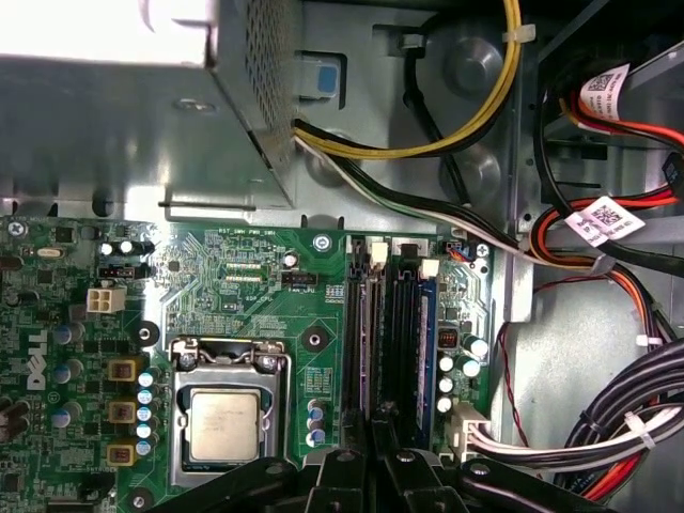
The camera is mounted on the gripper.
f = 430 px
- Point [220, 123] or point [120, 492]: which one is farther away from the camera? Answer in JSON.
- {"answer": "point [120, 492]"}
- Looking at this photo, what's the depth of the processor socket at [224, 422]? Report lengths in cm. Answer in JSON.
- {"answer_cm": 18.3}
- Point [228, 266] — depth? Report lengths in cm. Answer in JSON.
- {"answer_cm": 18.8}
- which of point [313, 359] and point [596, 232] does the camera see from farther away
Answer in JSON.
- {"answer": "point [313, 359]"}
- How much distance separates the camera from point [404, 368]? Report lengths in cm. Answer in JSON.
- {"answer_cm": 17.6}
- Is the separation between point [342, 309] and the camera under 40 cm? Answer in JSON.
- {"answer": true}
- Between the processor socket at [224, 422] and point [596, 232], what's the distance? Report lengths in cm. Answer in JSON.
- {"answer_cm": 16.0}
